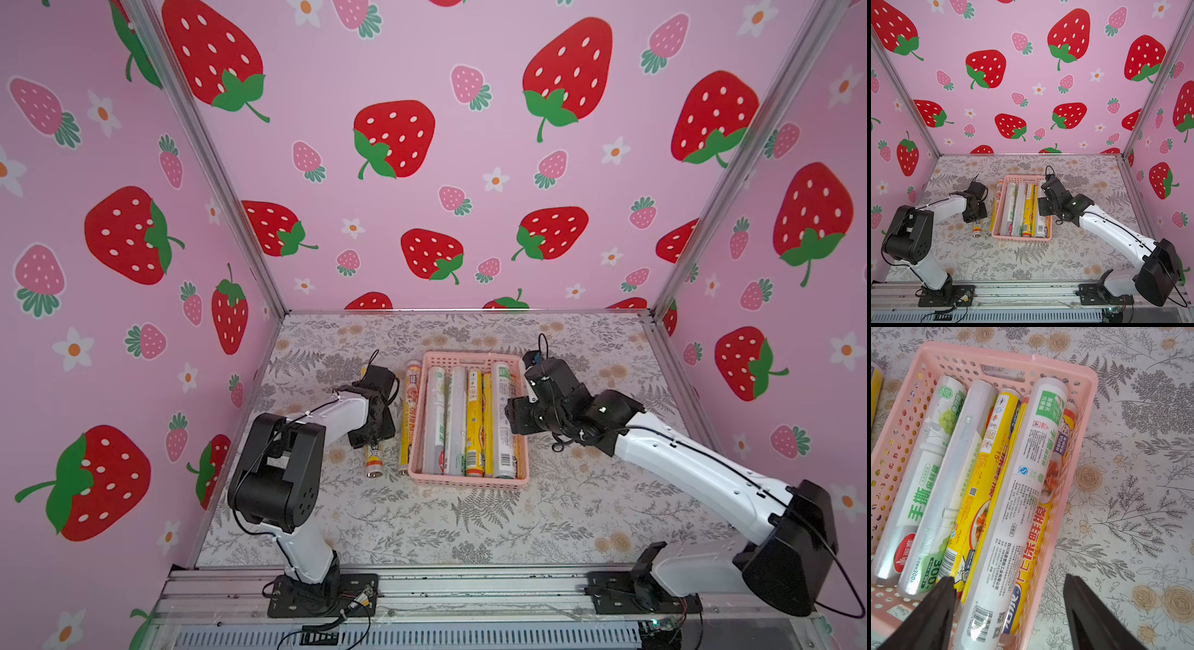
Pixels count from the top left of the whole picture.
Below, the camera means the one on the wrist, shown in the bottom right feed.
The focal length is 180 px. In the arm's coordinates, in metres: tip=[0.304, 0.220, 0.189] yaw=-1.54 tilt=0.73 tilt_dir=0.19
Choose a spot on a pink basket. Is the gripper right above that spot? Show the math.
Pink basket: pixel (1057, 513)
Spot straight below the gripper: (1023, 560)
Offset right in the image: about 0.040 m
Offset up in the image: about 0.049 m
Image right, in the arm's axes = (cos(yaw), sin(yaw)) = (cos(-1.54), sin(-1.54)) = (0.031, -1.000)
Image up, in the arm's axes = (-sin(yaw), cos(yaw)) = (1.000, 0.031)
Move = offset right * image right + offset up * image up = 0.040 * (0.031, -1.000) + 0.049 * (1.000, 0.031) = (0.050, -0.038) m
Goal = tip + move = (0.304, 0.220) + (0.050, -0.038) = (0.354, 0.182) m
Distance to move = sqrt(0.050^2 + (-0.038)^2) = 0.063 m
Lined up (within 0.02 m)? 0.063 >= 0.02, so no
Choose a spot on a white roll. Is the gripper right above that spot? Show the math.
White roll: pixel (1021, 494)
Spot straight below the gripper: (1023, 560)
Offset right in the image: about 0.000 m
Offset up in the image: about 0.069 m
Image right, in the arm's axes = (cos(yaw), sin(yaw)) = (cos(-1.54), sin(-1.54)) = (0.031, -1.000)
Image up, in the arm's axes = (-sin(yaw), cos(yaw)) = (1.000, 0.031)
Move = offset right * image right + offset up * image up = 0.000 * (0.031, -1.000) + 0.069 * (1.000, 0.031) = (0.069, 0.002) m
Goal = tip + move = (0.304, 0.220) + (0.069, 0.002) = (0.373, 0.222) m
Distance to move = sqrt(0.069^2 + 0.002^2) = 0.069 m
Lined up (within 0.02 m)? 0.069 >= 0.02, so no
